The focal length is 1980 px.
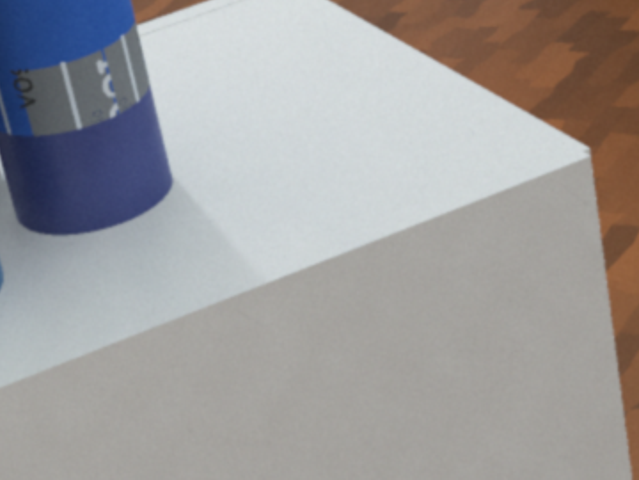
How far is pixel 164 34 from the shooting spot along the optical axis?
867 mm

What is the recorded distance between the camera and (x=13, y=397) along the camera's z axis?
0.622 m

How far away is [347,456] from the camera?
2.255 ft

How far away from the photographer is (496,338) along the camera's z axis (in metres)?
0.697

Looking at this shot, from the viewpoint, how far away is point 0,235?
2.354 ft

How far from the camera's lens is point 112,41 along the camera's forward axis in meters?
0.685

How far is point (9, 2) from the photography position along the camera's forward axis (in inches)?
26.22

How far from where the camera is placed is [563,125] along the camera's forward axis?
195.3 cm
